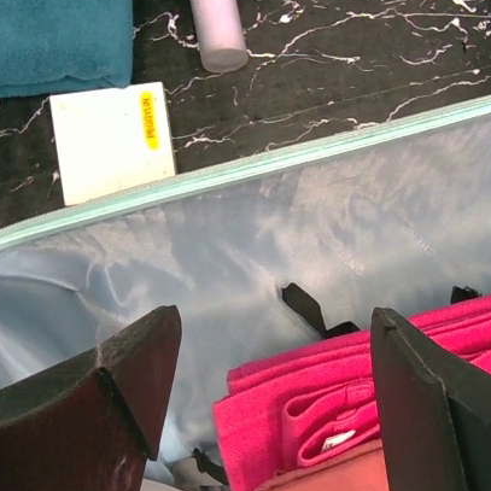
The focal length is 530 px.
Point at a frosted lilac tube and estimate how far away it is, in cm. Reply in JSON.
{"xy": [221, 11], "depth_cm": 34.6}
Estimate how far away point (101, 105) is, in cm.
35.2
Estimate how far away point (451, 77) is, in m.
0.384
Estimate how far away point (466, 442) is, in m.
0.069
